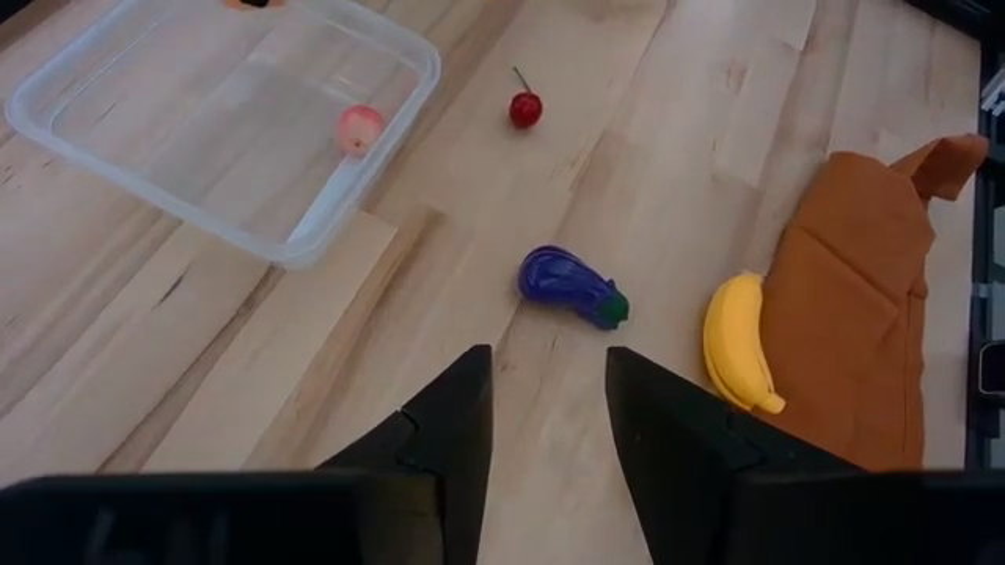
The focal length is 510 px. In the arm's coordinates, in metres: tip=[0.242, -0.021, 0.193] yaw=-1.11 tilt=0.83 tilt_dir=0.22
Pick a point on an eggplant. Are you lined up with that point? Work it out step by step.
Eggplant: at (572, 286)
Where the gripper would land if it went straight down: (437, 474)
Error right in the image ~ 0.073 m
Error up in the image ~ 0.108 m
Image right, in the arm's axes = (cos(yaw), sin(yaw)) = (cos(-1.11), sin(-1.11)) = (0.445, -0.896)
Image up, in the arm's axes = (-sin(yaw), cos(yaw)) = (0.896, 0.445)
Move = error right * image right + error up * image up = 0.073 * (0.445, -0.896) + 0.108 * (0.896, 0.445) = (0.129, -0.017) m
Goal = tip + move = (0.242, -0.021) + (0.129, -0.017) = (0.371, -0.038) m
Length of the move = sqrt(0.129**2 + (-0.017)**2) = 0.130 m
Lined up (within 0.02 m)? 0.130 >= 0.02, so no
